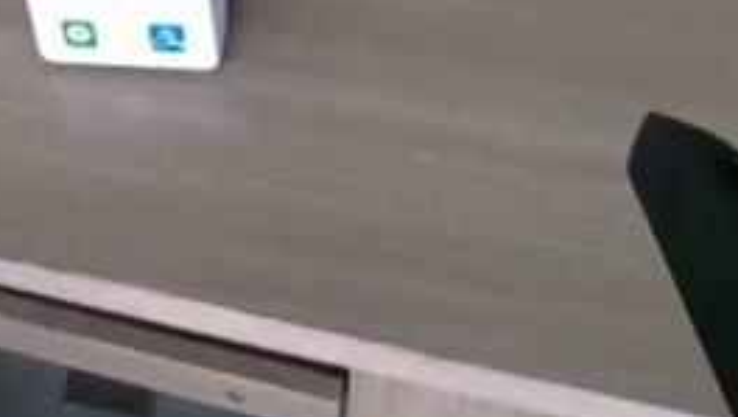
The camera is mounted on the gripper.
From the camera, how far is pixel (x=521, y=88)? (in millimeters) 481 millimeters
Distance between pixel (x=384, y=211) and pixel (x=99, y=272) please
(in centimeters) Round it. 13 centimeters
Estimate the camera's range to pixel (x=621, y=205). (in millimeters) 445 millimeters
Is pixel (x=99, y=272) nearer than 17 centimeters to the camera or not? No
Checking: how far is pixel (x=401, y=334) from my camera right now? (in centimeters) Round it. 40 centimeters
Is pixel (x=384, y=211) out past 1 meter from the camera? No
